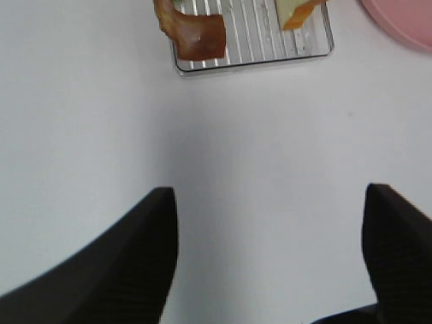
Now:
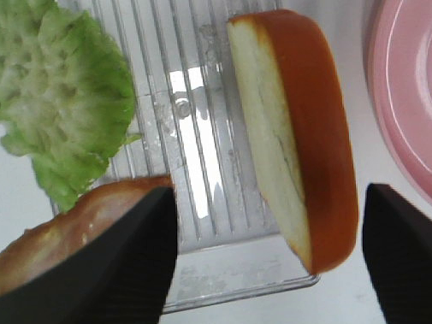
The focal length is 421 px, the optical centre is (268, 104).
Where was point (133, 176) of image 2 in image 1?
[195, 14]
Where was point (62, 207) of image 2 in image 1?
out of view
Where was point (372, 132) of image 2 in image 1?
[350, 2]
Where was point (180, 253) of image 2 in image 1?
[226, 73]
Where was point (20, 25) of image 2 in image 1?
out of view
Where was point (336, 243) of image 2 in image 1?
out of view
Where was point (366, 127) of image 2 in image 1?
out of view
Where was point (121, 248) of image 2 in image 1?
on the gripper
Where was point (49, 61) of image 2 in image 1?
out of view
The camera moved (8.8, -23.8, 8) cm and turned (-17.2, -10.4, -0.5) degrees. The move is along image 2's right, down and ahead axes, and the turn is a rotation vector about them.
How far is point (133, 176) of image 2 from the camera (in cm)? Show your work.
Match in image 1: (195, 14)
Lens distortion: small
Corrected for the turn = (195, 14) rotated by (17.2, 10.4, 0.5) degrees = (270, -130)
Disparity in y = -130 - 176 = -306 px
Pixels from centre = -130 - 104 = -234 px
Depth = (focal length · move down - pixels from centre · move ahead) / disparity = (421 · (-23.8) - (-234) · 8) / (-306) = (-10019.8 - (-1872)) / (-306) = -8147.8 / (-306) = 26.6 cm
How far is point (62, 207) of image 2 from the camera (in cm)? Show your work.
Match in image 1: out of view, so can't triangulate
Depth by eye ≈ 20.1 cm
